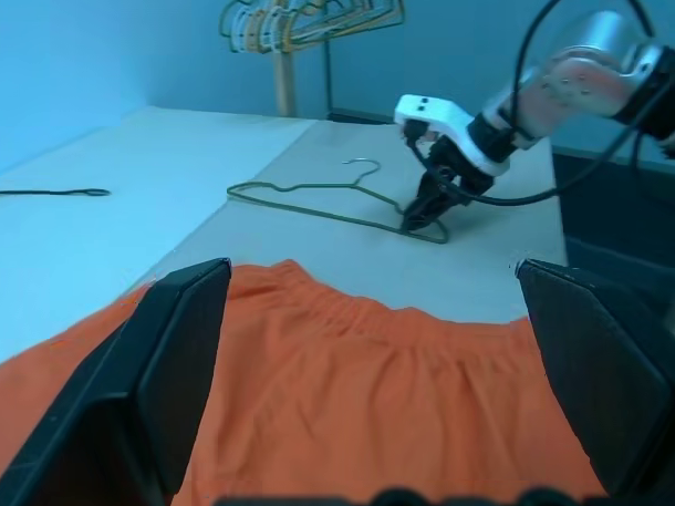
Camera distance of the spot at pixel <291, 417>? Somewhere near 260 mm.
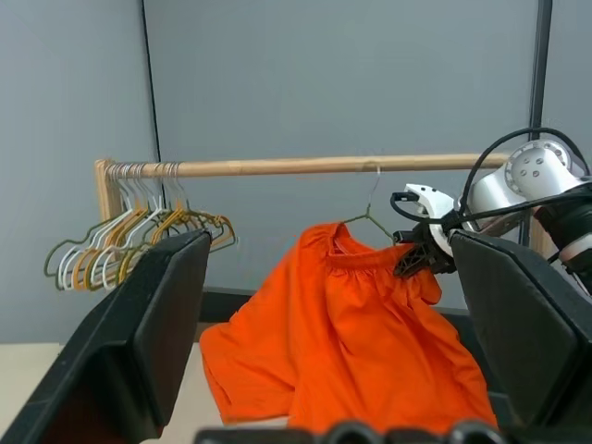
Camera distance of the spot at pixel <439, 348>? Somewhere near 444 mm.
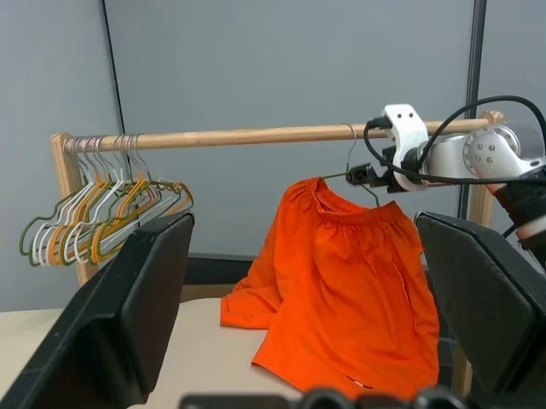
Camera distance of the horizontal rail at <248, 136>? Somewhere near 619 mm.
